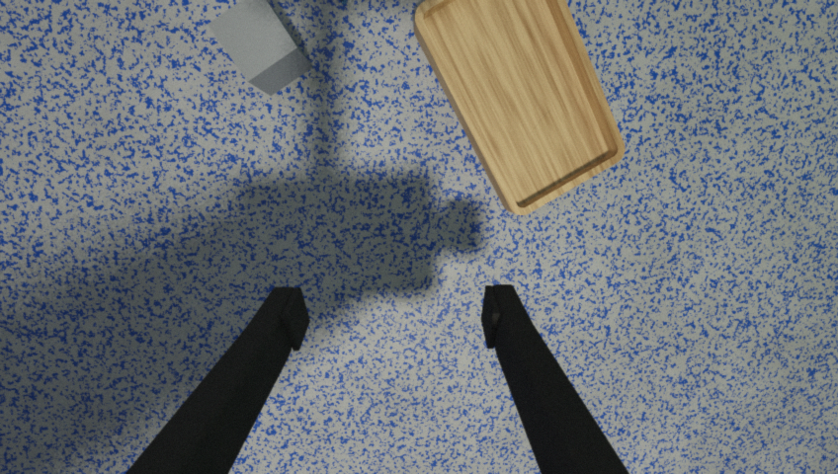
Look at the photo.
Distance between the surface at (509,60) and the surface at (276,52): 116 millimeters
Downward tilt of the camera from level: 78 deg
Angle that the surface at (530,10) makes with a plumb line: 90 deg
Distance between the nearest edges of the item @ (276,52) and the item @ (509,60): 57 millimeters
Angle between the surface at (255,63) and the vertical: 90 deg
